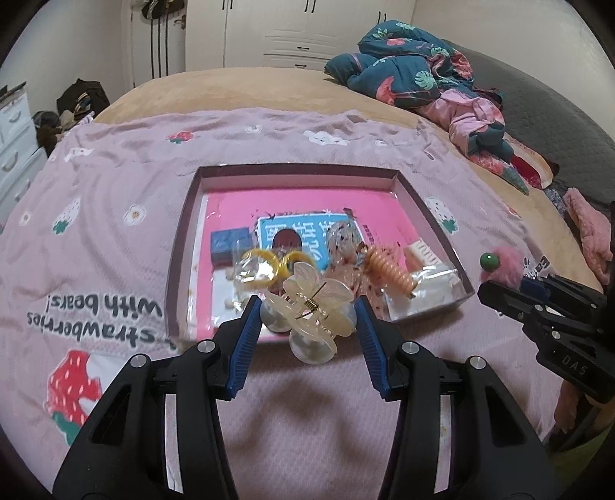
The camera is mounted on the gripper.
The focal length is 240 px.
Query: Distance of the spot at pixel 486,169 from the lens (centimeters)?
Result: about 61.2 cm
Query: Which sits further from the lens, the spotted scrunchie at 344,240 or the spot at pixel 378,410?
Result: the spotted scrunchie at 344,240
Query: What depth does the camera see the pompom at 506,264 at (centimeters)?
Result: about 12.0 cm
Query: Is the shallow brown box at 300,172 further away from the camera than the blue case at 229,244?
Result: yes
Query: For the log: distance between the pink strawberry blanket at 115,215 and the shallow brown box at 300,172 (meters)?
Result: about 0.268 m
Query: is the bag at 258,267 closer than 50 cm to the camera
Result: yes
